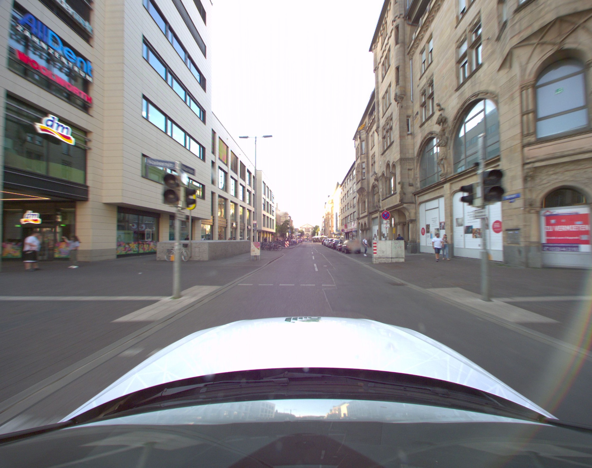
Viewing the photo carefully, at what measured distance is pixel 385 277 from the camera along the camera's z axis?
9.64 meters

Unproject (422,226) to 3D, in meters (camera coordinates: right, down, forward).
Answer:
(10.31, -0.49, 18.60)

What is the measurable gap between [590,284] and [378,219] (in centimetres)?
2361

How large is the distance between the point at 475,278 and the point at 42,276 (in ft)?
56.8

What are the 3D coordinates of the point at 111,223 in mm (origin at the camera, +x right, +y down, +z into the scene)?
(-12857, -603, 15085)

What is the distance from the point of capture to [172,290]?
698 centimetres

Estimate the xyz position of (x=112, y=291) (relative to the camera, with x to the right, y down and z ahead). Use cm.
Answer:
(-579, 178, 681)

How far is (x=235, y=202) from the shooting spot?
133 ft

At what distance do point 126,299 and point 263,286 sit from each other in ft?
12.4

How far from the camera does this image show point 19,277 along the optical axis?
9.11 m

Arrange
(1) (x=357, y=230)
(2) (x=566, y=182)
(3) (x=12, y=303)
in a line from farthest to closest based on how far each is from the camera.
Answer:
(1) (x=357, y=230)
(2) (x=566, y=182)
(3) (x=12, y=303)

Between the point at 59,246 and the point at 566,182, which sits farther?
the point at 59,246

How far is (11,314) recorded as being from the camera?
491 centimetres

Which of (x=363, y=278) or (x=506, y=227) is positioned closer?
(x=363, y=278)

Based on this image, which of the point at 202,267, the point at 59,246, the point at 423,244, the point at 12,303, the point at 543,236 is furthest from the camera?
the point at 423,244

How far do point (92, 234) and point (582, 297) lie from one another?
2154 centimetres

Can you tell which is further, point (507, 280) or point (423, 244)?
point (423, 244)

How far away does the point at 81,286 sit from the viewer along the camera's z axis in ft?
24.6

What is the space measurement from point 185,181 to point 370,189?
31.4m

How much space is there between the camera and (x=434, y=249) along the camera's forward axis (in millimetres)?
13260

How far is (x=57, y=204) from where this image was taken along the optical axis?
45.3 ft

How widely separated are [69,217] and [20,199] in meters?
6.07

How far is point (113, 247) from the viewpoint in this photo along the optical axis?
15.2 meters
